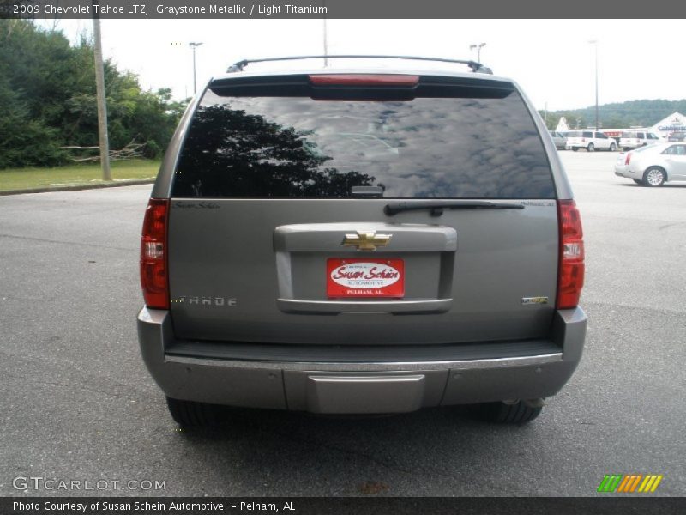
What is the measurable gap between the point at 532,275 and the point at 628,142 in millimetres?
65067

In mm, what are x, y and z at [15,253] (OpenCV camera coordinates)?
(-4491, -53, 9344)

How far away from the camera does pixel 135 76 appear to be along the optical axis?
139ft

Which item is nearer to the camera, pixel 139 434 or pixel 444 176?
pixel 444 176

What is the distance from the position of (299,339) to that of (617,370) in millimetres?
2769

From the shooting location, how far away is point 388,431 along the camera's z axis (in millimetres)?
3793

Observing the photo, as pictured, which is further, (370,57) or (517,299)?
(370,57)

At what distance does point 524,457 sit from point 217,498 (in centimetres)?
154

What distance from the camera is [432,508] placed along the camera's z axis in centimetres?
297

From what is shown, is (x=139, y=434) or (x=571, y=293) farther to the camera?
(x=139, y=434)

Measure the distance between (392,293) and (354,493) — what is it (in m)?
0.94

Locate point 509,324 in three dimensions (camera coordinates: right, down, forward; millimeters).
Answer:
(753, 300, 3082)

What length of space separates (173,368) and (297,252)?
74 cm

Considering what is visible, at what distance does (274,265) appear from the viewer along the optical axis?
2971 millimetres

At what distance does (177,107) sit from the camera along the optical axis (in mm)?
42500

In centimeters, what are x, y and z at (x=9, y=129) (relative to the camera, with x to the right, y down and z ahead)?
(-1547, -595, 3169)

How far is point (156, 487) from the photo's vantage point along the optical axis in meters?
3.15

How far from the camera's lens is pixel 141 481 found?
126 inches

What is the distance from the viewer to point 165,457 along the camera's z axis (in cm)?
343

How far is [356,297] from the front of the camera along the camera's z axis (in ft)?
9.77

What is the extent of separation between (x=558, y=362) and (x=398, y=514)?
0.96 m
